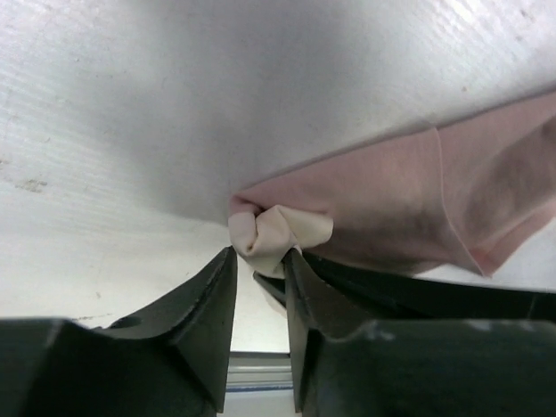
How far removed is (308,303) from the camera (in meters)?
0.086

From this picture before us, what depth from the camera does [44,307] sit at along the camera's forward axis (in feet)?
0.587

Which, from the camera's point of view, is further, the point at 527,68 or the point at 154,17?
the point at 527,68

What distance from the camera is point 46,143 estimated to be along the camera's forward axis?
4.28 inches

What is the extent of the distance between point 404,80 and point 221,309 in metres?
0.095

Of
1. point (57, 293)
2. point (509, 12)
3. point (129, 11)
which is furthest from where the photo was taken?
point (57, 293)

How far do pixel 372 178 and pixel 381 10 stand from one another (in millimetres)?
66

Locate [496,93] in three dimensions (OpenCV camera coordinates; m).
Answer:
(0.082, -0.043, 0.132)

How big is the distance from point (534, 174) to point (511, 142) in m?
0.028

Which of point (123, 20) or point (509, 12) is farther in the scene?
point (509, 12)

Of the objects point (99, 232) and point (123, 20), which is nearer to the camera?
point (123, 20)

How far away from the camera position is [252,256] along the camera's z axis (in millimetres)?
138

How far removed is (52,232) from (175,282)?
0.219 feet

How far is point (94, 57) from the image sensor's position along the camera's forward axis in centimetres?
9.3

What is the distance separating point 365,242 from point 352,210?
2.9 cm

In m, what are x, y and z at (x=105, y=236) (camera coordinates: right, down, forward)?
(-0.073, 0.012, 0.147)

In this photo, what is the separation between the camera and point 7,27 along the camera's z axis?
0.084 meters

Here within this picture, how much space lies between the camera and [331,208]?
0.156 m

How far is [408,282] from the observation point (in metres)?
0.138

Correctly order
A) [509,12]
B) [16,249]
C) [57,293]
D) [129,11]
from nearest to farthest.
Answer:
[129,11] → [509,12] → [16,249] → [57,293]

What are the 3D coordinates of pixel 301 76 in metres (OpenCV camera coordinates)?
(0.007, -0.042, 0.110)

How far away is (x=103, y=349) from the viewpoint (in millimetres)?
38

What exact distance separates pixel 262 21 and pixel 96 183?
8.0cm
